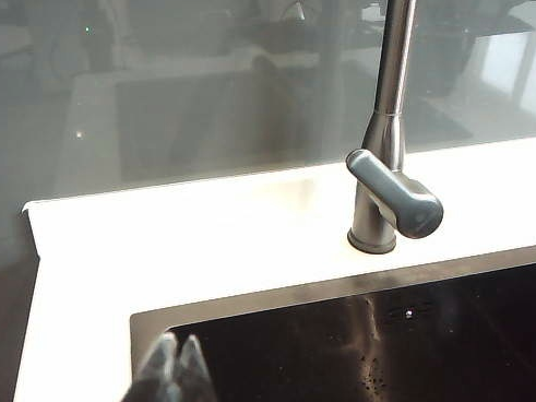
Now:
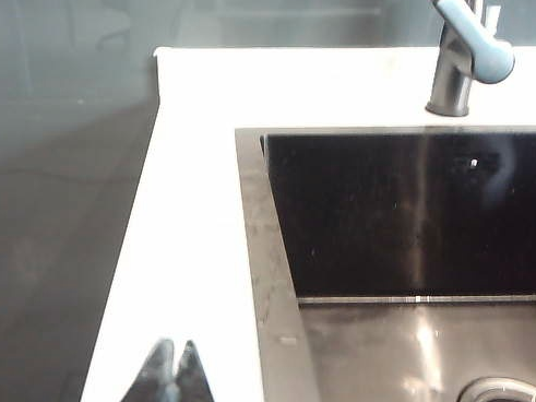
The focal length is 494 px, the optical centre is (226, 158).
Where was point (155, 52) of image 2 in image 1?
[26, 207]
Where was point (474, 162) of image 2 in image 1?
[409, 313]
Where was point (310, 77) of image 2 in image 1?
[218, 209]
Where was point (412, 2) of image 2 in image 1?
[320, 116]
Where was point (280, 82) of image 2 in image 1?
[183, 219]
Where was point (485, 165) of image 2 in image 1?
[421, 313]
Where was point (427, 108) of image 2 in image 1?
[350, 238]
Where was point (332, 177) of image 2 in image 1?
[255, 357]
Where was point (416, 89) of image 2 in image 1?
[336, 206]
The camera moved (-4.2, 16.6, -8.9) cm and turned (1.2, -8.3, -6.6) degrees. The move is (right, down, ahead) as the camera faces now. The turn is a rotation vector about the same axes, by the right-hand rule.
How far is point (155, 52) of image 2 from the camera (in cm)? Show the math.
In image 1: (26, 207)
Lens distortion: small
With the camera's turn undone = (26, 207) rotated by (-1.2, 8.3, 6.6) degrees = (100, 197)
Parallax in y = 197 - 52 = 145 px
Pixels from centre = 197 - 158 = 39 px
Depth = (focal length × move down - pixels from centre × move ahead) / parallax = (494 × 16.6 - 39 × (-8.9)) / 145 = (8200.4 - (-347.1)) / 145 = 8547.5 / 145 = 58.9 cm
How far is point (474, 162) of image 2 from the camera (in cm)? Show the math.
In image 1: (409, 313)
Lens distortion: small
With the camera's turn undone = (409, 313) rotated by (-1.2, 8.3, 6.6) degrees = (476, 361)
Parallax in y = 361 - 162 = 199 px
Pixels from centre = 361 - 158 = 203 px
Depth = (focal length × move down - pixels from centre × move ahead) / parallax = (494 × 16.6 - 203 × (-8.9)) / 199 = (8200.4 - (-1806.7)) / 199 = 10007.1 / 199 = 50.3 cm
